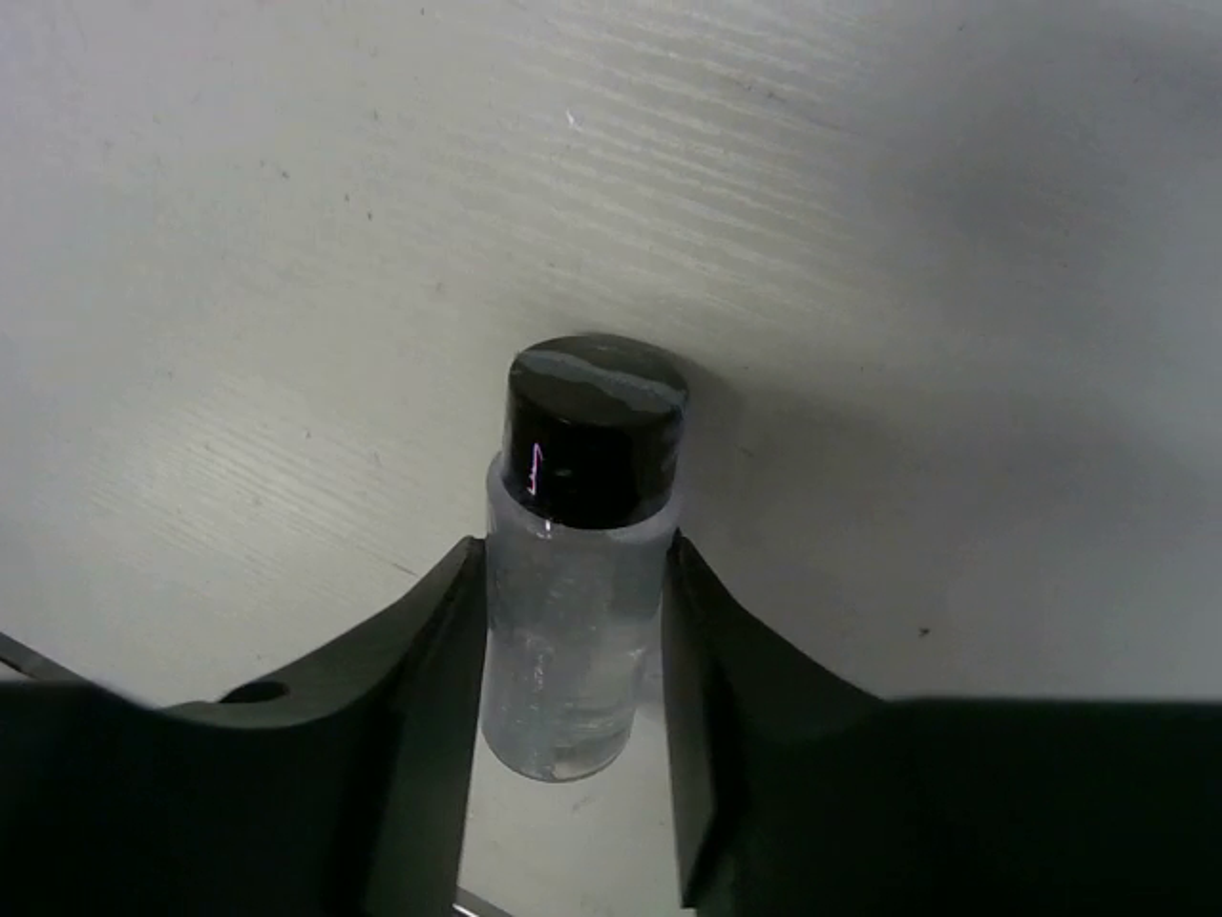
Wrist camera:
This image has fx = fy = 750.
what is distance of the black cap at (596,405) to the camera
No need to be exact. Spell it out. twelve centimetres
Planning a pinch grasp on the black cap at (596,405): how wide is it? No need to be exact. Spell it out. three centimetres
